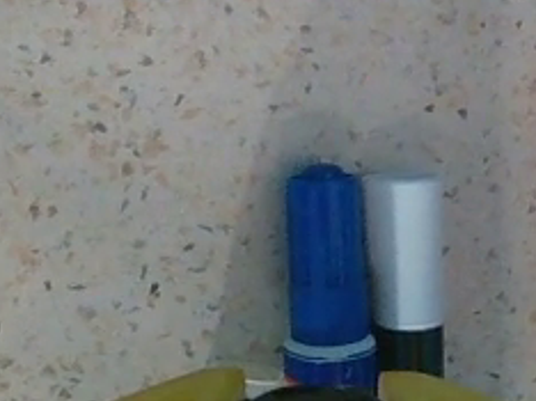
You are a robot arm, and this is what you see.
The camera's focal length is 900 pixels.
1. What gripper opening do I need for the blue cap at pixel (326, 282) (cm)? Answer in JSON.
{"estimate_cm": 1.4}
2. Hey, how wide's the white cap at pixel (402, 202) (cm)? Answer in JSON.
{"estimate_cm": 1.5}
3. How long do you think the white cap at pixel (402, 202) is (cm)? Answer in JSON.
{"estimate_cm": 3.2}
